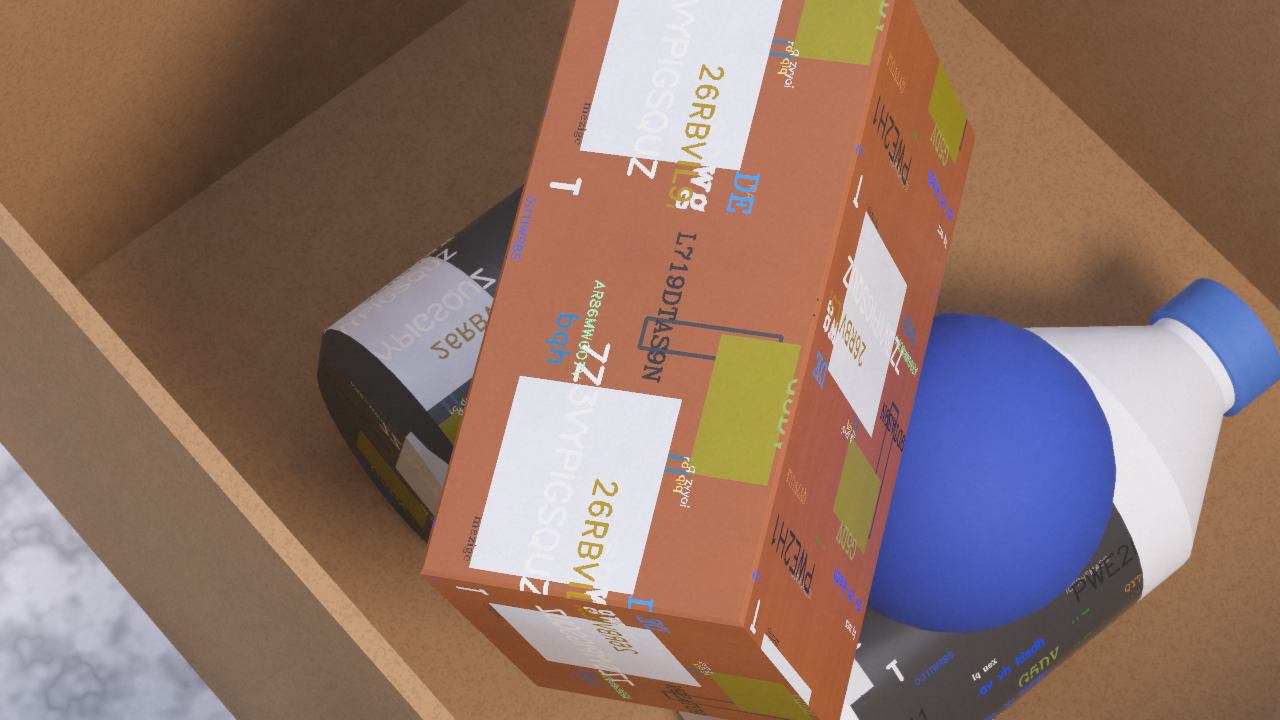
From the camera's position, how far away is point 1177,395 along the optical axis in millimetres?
864

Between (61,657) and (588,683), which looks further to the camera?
(61,657)

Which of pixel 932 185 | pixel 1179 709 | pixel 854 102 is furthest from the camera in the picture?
pixel 1179 709

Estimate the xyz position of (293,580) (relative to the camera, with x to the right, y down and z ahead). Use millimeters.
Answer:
(-65, 42, 731)

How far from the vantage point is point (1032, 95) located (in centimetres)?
96.2

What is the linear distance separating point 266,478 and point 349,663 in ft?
0.613

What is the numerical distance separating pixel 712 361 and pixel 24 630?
0.849 ft

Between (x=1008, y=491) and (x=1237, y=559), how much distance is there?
0.148 meters

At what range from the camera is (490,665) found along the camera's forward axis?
0.896 meters

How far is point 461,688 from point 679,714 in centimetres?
5.1

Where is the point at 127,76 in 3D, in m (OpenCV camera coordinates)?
(-0.118, -0.065, 0.889)

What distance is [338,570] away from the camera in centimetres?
90.7

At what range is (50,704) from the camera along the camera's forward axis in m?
0.896

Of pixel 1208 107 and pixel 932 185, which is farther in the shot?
pixel 1208 107

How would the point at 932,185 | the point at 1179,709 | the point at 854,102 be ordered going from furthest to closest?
the point at 1179,709
the point at 932,185
the point at 854,102

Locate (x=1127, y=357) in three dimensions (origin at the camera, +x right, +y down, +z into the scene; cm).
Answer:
(10.9, -0.1, 86.4)

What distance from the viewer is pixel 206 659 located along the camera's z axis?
87.5 centimetres

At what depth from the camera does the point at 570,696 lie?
0.892 meters

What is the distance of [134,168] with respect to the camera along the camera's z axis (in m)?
0.922

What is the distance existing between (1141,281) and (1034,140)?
0.046 m

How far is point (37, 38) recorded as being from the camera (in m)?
0.851

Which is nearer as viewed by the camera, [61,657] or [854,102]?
[854,102]

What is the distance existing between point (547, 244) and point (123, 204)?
0.759 ft
